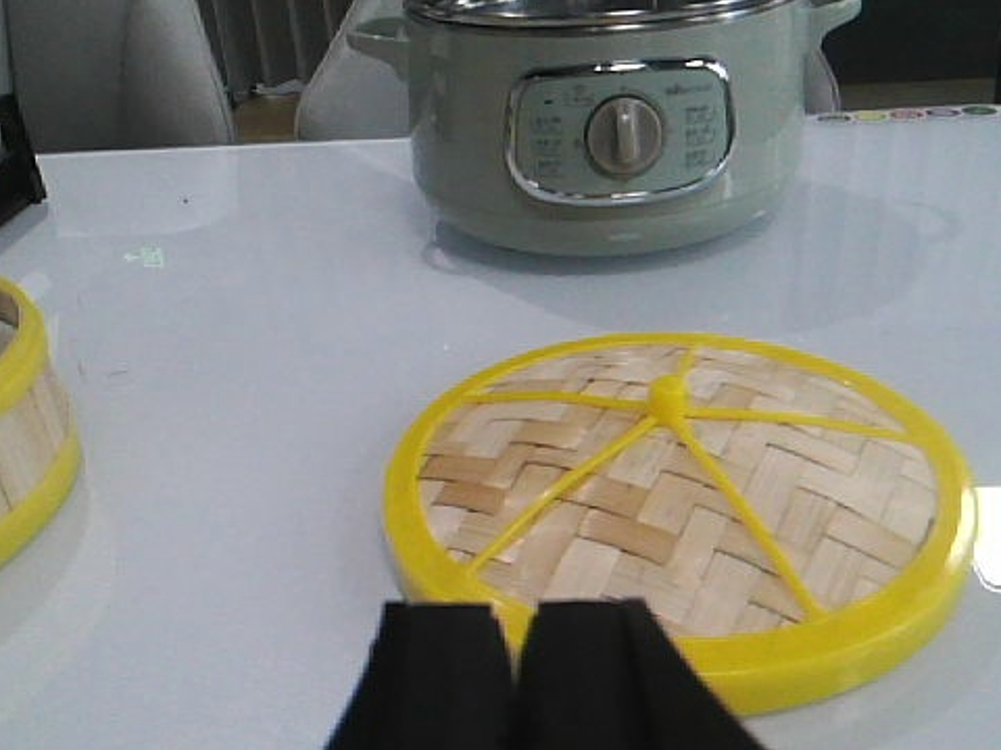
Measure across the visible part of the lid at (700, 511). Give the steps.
Actual span ≈ 21.1 cm
Endpoints: (412, 429), (959, 586)
Apparent span = √((959 - 412)² + (586 - 429)²) = 569 px
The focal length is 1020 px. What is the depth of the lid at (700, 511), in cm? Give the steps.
Depth = focal length · actual span / apparent span = 1020 · 21.1 / 569 = 37.8 cm
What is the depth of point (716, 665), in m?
0.30
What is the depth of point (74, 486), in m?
0.44
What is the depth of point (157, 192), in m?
0.78
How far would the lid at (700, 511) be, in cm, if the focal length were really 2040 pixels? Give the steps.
Depth = focal length · actual span / apparent span = 2040 · 21.1 / 569 = 75.6 cm
